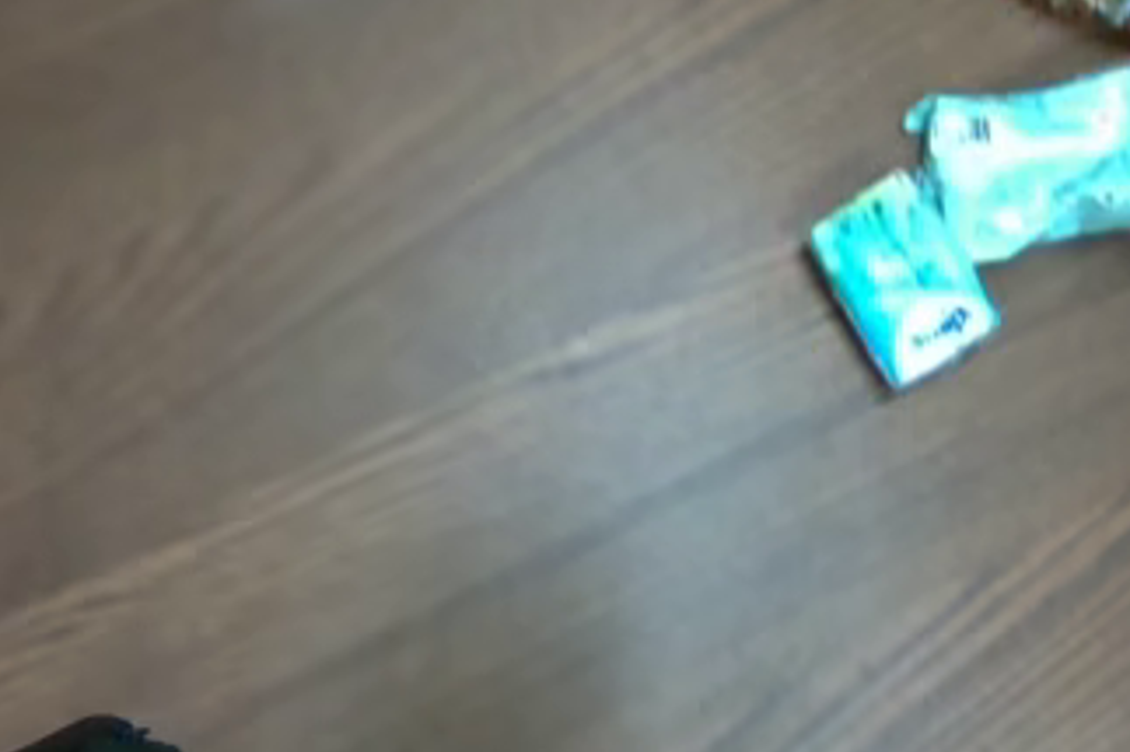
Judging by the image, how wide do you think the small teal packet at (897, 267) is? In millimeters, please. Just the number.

51

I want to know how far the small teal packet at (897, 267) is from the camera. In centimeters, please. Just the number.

46.3

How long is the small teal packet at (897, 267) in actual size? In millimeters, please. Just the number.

76

